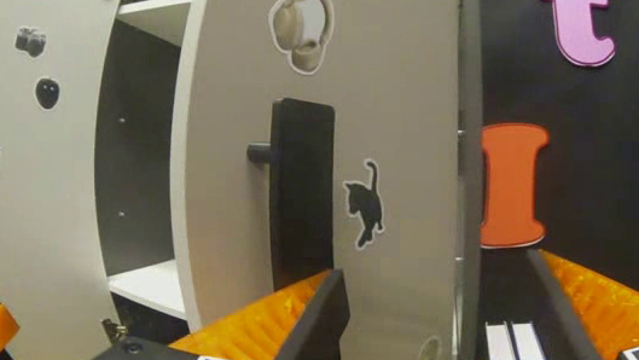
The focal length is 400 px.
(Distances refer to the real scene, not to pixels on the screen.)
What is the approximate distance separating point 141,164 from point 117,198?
0.087 meters

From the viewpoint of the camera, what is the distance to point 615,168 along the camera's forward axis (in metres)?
0.662

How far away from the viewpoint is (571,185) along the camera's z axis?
0.697 metres

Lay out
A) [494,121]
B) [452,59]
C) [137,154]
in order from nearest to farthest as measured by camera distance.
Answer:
[452,59] < [137,154] < [494,121]

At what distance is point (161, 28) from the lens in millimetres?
561

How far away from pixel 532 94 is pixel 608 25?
0.949 ft

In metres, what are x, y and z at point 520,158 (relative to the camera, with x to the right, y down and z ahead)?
(0.411, -0.038, 0.721)

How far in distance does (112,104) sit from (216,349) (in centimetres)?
55.6

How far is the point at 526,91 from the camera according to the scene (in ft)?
2.317

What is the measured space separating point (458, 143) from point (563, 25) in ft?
2.096

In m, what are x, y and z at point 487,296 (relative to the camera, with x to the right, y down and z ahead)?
(0.350, 0.313, 0.776)

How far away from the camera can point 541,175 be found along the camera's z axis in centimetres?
71.4

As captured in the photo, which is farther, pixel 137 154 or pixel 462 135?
pixel 137 154

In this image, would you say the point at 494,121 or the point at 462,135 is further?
the point at 494,121

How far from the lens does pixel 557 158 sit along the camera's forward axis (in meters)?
0.700

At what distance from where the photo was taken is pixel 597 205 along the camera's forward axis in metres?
0.683

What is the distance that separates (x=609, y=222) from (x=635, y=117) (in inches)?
11.11

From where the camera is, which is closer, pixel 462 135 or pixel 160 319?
pixel 462 135

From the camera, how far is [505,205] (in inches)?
29.20

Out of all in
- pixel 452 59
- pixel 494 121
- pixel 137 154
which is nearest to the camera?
pixel 452 59

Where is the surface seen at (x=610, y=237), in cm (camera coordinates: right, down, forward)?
(62.4, 18.4, 67.9)

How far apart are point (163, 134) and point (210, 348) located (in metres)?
0.648

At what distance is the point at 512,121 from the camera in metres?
0.721
